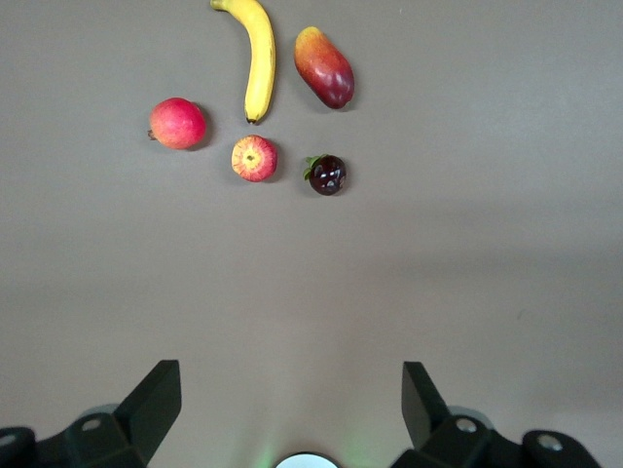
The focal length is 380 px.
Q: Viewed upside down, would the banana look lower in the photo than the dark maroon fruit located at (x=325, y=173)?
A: Yes
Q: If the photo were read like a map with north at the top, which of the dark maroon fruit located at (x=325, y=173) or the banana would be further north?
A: The banana
